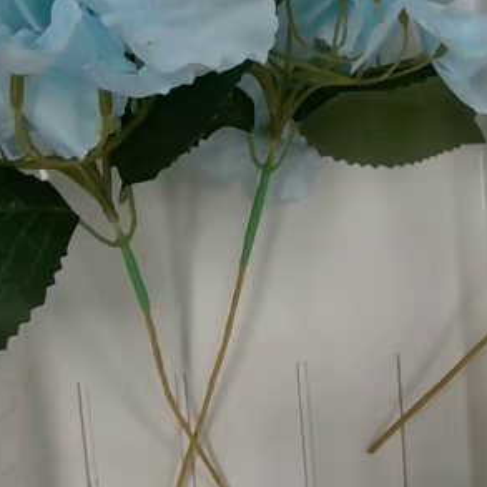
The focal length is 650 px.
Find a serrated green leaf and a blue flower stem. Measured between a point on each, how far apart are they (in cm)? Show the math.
Serrated green leaf: at (427, 118), depth ≈ 31.3 cm
Blue flower stem: at (270, 167), depth ≈ 31.0 cm
Gap in the image plane ≈ 7.9 cm
Depth gap = 31.3 − 31.0 = 0.3 cm
Straight-line distance = √(gap in the image plane² + depth gap²) = √(7.9² + 0.3²) = 7.9 cm
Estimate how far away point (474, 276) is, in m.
0.331
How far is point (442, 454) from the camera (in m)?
0.335
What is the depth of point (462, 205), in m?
0.329
